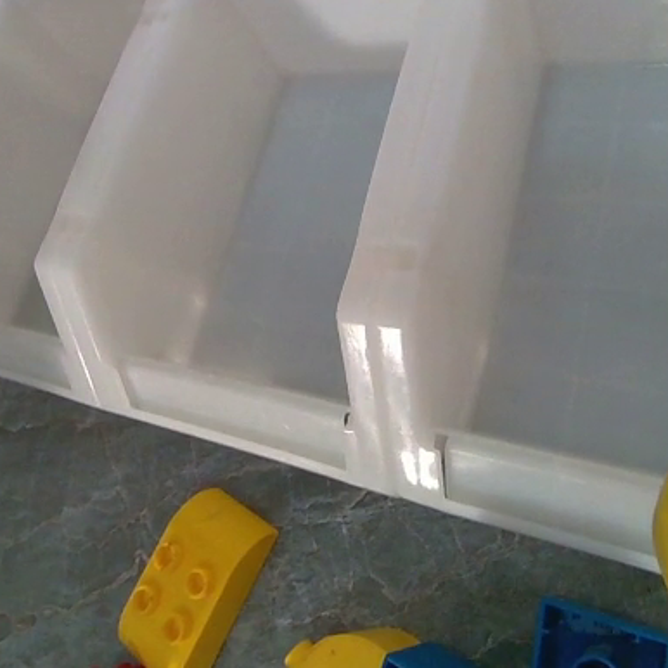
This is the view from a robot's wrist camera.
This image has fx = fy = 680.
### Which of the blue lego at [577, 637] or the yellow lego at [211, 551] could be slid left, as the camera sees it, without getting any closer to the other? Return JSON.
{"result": "the yellow lego"}

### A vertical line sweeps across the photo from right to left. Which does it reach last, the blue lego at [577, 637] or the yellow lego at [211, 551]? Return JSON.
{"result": "the yellow lego"}

